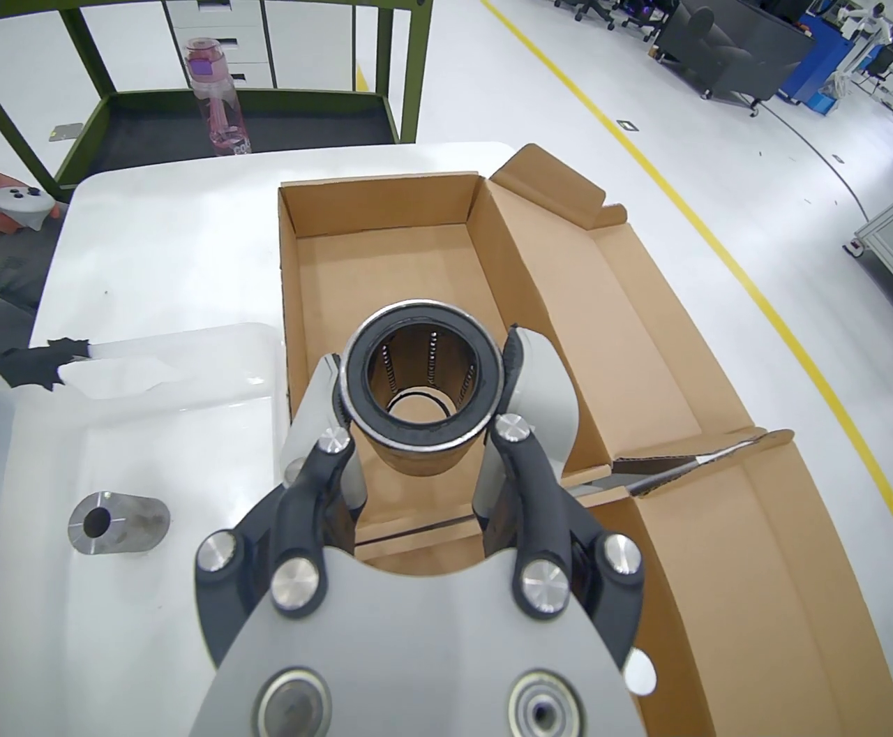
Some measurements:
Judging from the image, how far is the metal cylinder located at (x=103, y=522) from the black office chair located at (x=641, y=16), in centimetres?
524.4 cm
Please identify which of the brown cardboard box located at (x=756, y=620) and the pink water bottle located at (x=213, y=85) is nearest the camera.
The brown cardboard box
